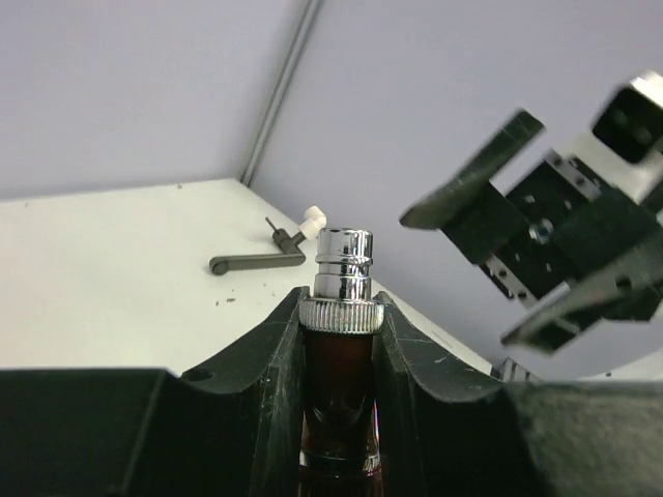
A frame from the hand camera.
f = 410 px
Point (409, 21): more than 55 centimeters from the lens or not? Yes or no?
yes

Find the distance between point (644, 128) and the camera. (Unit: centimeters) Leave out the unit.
24.2

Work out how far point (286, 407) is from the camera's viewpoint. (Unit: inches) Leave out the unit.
3.3

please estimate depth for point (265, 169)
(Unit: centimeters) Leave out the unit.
99.1

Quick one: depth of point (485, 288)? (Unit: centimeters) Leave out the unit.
79.6

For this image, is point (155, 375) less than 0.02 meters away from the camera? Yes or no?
no

